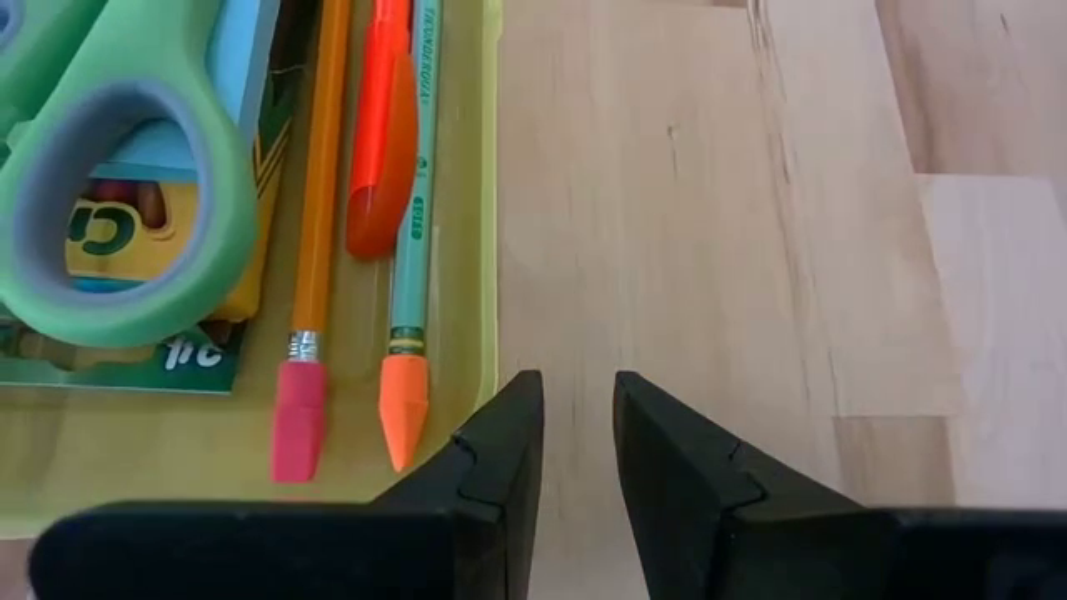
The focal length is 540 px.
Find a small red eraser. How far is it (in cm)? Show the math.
Position in the image: (302, 375)
Endpoints: (296, 480), (303, 362)
Size in the image = √((303 − 296)² + (480 − 362)²) = 118 px
Real size ≈ 2.3 cm
Depth = focal length × real size / size in the image = 540 × 2.3 / 118 = 10.5 cm
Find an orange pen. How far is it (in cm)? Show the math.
Position in the image: (387, 125)
Endpoints: (358, 126), (416, 133)
Size in the image = √((416 − 358)² + (133 − 126)²) = 58 px
Real size ≈ 1.2 cm
Depth = focal length × real size / size in the image = 540 × 1.2 / 58 = 11.2 cm
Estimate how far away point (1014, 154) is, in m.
0.162
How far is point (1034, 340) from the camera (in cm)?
14.6
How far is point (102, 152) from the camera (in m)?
0.092
